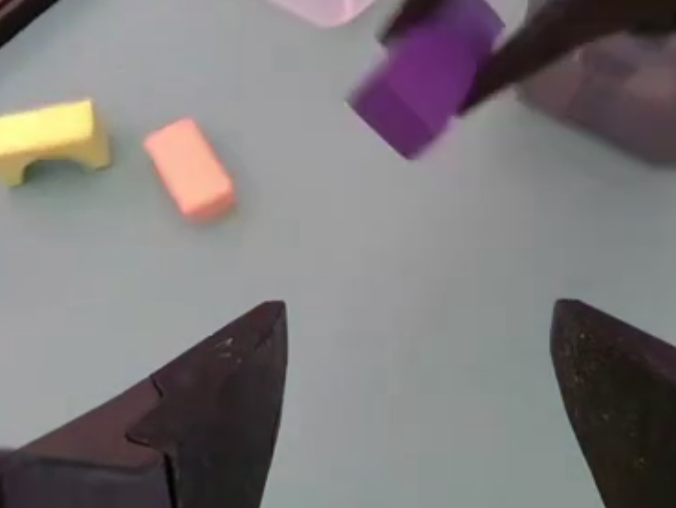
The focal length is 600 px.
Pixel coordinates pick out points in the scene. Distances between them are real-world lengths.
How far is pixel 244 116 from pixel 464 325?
187 millimetres

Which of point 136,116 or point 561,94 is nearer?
point 561,94

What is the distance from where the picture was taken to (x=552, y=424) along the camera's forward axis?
28.2 centimetres

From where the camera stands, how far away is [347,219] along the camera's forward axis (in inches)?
13.28

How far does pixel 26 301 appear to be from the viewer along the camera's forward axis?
0.319 metres

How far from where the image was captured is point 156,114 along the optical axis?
375 mm

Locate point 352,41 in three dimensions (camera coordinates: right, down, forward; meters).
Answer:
(0.010, -0.145, 0.400)

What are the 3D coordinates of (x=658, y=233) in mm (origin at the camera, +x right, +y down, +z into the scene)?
(182, -11, 326)

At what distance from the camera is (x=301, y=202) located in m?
0.343

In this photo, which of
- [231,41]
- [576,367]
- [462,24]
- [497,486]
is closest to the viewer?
[576,367]

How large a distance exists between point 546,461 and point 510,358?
0.050 m

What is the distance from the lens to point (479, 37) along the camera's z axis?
0.168 meters

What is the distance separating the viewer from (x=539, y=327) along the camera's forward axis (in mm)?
304

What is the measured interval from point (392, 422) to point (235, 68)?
0.248m

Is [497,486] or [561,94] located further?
[561,94]

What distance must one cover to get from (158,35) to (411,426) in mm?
306

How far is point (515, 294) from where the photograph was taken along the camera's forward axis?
12.33 inches

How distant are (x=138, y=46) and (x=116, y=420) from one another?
1.276 feet

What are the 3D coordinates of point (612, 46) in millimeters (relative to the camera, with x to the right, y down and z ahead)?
(140, -106, 292)

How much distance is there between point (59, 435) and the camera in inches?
2.49

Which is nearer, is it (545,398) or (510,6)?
(545,398)

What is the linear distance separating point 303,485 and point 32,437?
0.426 ft

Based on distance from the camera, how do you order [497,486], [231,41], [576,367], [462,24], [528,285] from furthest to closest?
1. [231,41]
2. [528,285]
3. [497,486]
4. [462,24]
5. [576,367]
